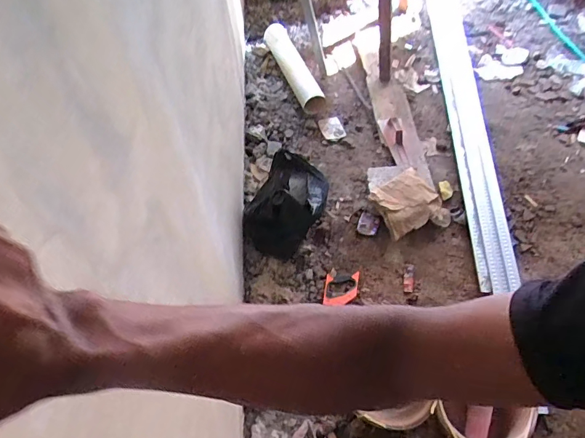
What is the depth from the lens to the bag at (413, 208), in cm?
176.0
